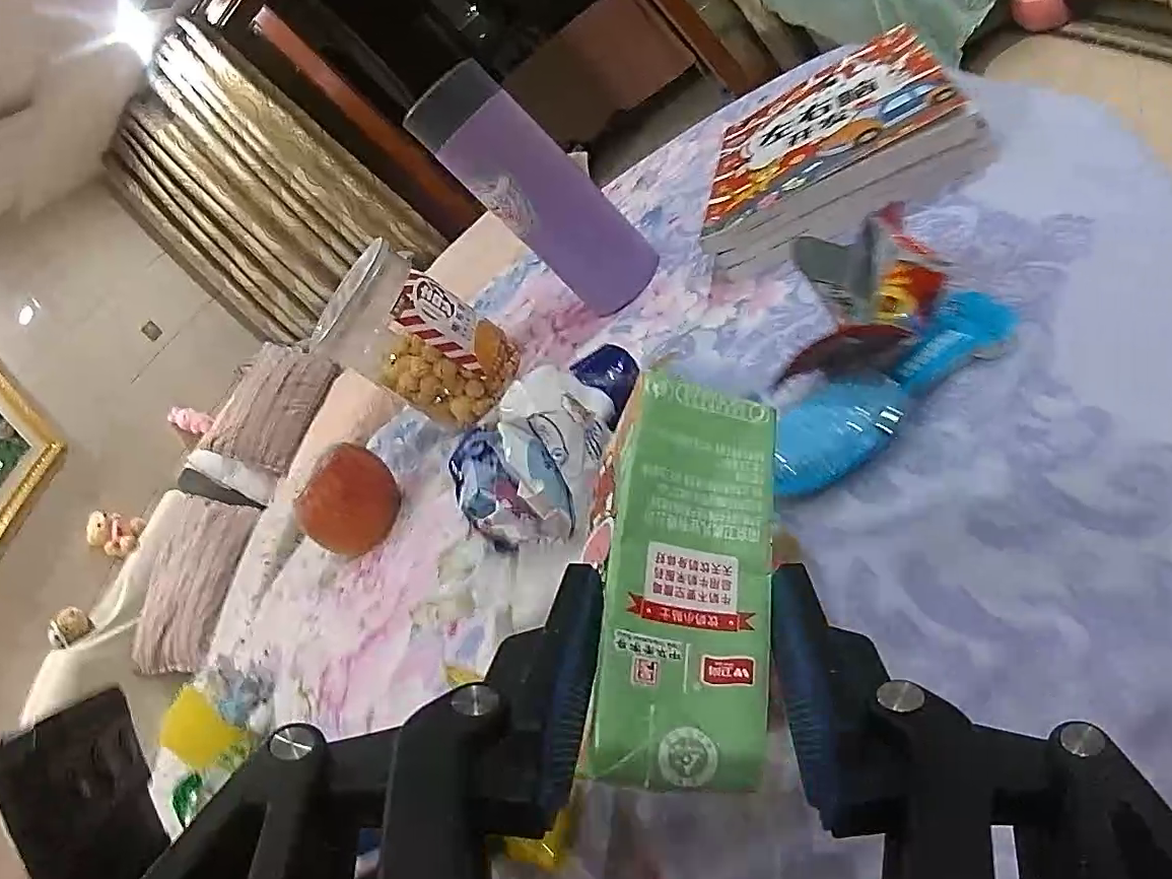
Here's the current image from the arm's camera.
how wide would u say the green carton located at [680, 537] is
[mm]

31 millimetres

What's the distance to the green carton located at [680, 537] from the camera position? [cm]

11 centimetres

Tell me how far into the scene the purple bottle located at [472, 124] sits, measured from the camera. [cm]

34 centimetres

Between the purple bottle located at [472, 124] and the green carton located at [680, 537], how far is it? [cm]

33 centimetres

